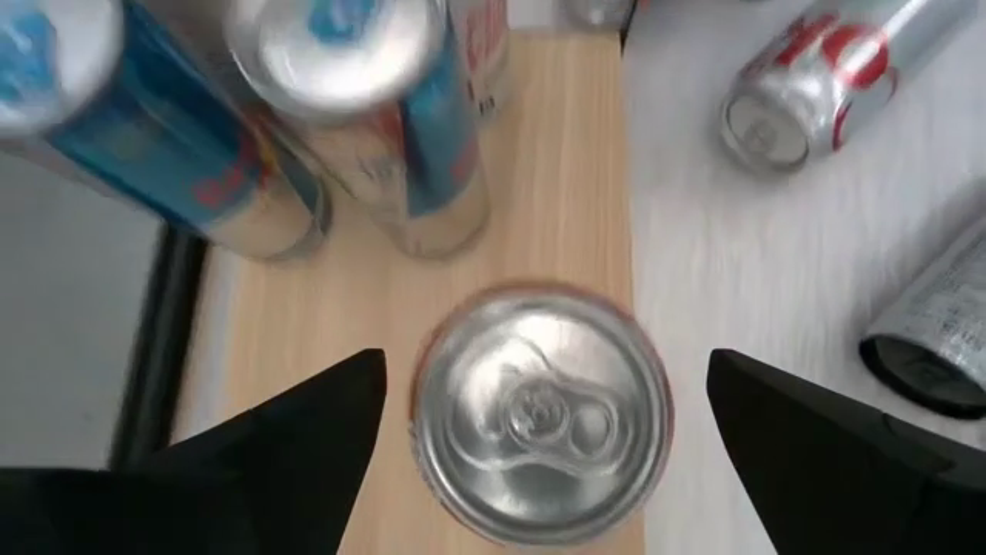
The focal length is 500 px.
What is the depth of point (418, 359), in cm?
22.8
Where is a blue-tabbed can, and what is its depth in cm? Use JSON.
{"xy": [103, 90], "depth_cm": 11.7}
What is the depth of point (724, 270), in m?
0.277
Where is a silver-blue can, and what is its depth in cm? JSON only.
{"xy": [350, 62], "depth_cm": 11.0}
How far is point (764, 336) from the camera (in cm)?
26.7
